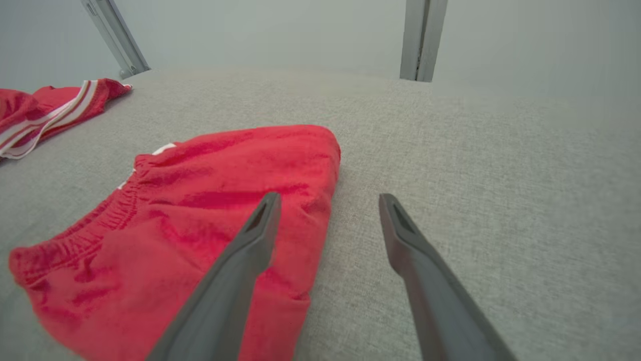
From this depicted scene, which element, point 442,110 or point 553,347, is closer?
point 553,347

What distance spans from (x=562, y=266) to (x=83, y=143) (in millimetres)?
441

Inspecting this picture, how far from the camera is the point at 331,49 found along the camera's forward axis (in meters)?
0.61

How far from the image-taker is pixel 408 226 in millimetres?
88

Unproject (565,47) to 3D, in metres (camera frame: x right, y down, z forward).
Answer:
(0.438, -0.237, 0.424)

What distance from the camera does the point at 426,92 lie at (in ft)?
0.90

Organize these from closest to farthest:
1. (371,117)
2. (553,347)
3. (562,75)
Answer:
(553,347), (371,117), (562,75)

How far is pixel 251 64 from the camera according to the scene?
2.407 ft

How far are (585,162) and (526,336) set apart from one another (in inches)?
5.77

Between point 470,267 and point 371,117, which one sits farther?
point 371,117

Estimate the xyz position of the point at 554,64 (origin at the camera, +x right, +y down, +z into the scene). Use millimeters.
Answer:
(437, -216, 446)

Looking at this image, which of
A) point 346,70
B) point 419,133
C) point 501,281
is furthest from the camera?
point 346,70

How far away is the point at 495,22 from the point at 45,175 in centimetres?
70.5

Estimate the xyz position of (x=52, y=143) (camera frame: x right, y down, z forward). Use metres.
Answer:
(-0.339, -0.046, 0.297)

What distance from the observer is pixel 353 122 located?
0.779 ft

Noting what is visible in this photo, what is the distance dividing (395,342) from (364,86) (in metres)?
0.26

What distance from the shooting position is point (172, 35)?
2.578 feet

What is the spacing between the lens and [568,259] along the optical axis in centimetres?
12.7

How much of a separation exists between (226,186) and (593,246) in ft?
0.67

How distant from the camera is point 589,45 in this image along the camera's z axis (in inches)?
15.97

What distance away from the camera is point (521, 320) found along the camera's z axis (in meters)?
0.11

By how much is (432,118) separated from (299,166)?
155 mm

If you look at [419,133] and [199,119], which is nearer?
[419,133]
